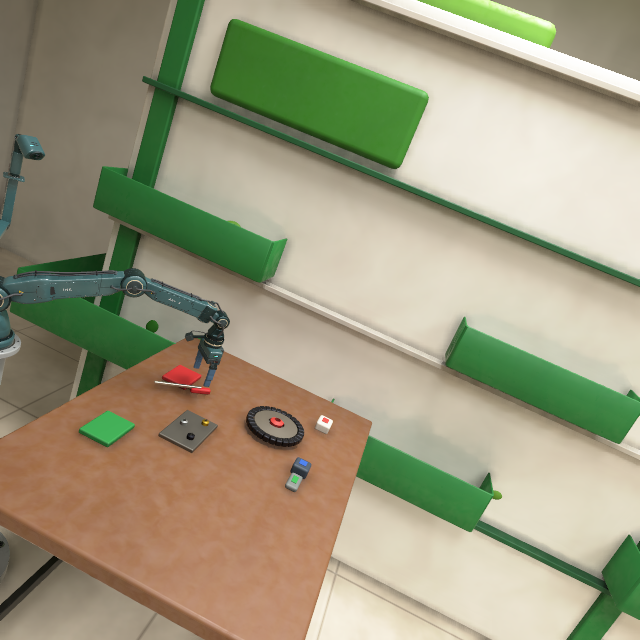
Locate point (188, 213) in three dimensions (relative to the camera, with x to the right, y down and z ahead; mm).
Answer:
(-529, -429, 2011)

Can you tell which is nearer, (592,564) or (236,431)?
(236,431)

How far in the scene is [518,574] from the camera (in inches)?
88.06

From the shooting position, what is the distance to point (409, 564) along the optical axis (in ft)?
7.724

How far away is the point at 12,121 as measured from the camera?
3.954 meters

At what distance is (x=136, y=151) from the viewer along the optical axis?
2193mm

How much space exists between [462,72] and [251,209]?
971mm

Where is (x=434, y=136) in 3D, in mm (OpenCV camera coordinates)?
(435, -698, 1899)

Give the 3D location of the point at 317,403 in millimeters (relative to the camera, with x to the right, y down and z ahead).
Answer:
(-11, 351, 2099)

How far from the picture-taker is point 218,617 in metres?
1.054

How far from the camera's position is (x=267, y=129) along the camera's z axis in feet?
6.527

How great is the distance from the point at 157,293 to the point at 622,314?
1.687m

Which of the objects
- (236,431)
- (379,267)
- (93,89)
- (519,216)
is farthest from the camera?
(93,89)

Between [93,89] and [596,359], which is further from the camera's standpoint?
[93,89]

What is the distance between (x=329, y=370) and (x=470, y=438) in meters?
0.671

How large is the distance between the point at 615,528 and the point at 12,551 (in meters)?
2.396

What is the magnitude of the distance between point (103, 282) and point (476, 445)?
1.608m

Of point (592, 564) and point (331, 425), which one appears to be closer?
point (331, 425)

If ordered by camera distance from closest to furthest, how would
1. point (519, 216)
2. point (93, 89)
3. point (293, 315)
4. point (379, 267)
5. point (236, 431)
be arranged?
1. point (236, 431)
2. point (519, 216)
3. point (379, 267)
4. point (293, 315)
5. point (93, 89)

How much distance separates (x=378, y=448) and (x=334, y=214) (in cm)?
98.0

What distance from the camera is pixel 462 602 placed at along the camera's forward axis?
2336 millimetres

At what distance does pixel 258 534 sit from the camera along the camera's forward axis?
1.308 meters

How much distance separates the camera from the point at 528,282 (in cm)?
194.2
